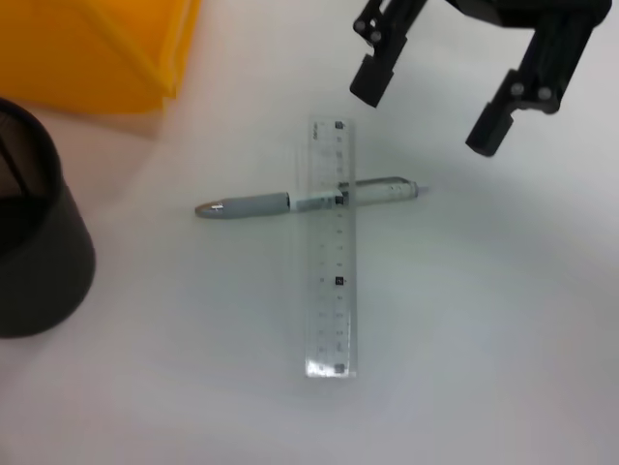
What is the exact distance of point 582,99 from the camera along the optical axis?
0.43 m

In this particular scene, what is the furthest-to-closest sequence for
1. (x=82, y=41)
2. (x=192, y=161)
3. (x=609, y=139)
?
(x=609, y=139) → (x=192, y=161) → (x=82, y=41)

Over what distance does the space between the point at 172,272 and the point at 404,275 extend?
0.14 m

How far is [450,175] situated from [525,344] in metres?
0.12

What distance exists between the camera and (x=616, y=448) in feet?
1.11

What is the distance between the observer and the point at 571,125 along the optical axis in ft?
1.38

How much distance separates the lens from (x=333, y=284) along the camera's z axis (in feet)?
1.13

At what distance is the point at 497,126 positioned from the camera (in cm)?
23.9

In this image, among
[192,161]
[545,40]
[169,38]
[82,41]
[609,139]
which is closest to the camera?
[545,40]

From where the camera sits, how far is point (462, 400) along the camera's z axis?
0.33 metres

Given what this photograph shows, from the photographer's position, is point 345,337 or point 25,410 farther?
point 345,337

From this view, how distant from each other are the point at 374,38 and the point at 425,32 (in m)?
0.18

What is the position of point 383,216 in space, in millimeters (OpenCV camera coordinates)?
(51, -12, 369)

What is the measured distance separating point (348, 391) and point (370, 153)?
0.15 metres

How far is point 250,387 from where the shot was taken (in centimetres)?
31.7

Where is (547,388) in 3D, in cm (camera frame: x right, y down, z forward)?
(14.2, 8.9, 34.5)

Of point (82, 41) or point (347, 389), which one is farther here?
point (347, 389)

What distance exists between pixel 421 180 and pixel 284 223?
0.10 meters

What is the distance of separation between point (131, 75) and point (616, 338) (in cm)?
32.1

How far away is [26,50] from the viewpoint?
298 mm

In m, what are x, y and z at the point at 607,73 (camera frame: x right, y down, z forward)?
(0.228, -0.121, 0.444)

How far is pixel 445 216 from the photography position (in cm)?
37.6

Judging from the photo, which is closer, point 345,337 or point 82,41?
point 82,41
